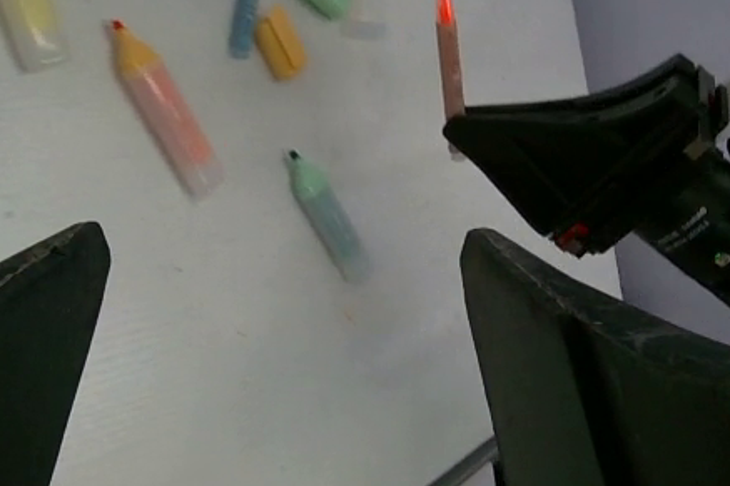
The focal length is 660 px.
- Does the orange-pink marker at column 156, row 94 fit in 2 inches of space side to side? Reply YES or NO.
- YES
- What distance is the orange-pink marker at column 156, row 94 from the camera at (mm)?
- 344 millimetres
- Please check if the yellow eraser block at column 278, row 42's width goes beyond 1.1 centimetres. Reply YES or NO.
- YES
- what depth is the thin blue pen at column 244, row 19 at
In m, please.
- 0.399 metres
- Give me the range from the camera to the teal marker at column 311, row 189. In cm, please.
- 41.6 centimetres
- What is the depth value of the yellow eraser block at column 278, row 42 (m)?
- 0.407 metres
